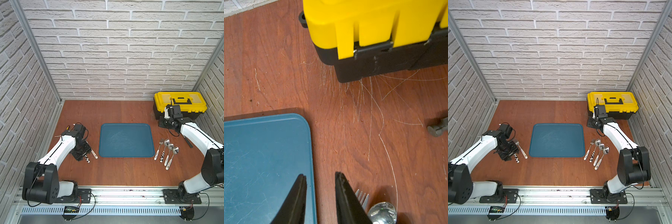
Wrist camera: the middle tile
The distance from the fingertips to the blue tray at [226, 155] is 257 mm.
